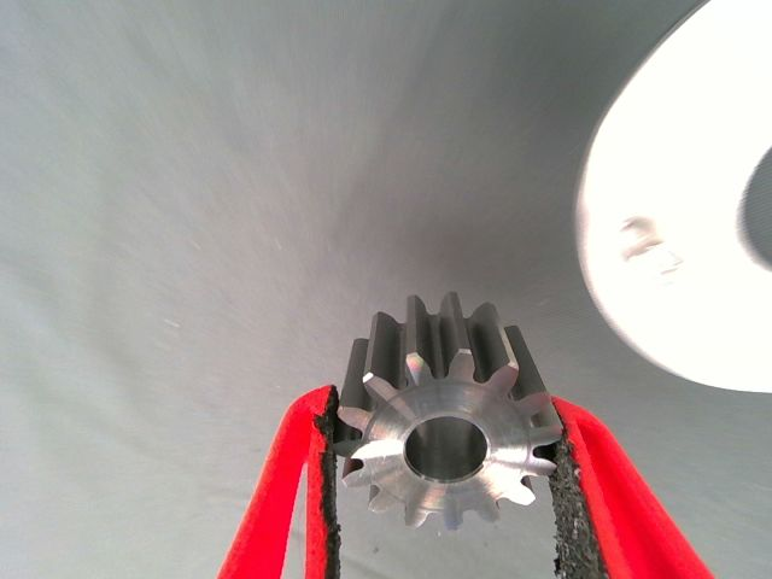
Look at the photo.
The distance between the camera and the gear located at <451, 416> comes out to 9 centimetres.
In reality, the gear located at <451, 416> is 4 centimetres wide.
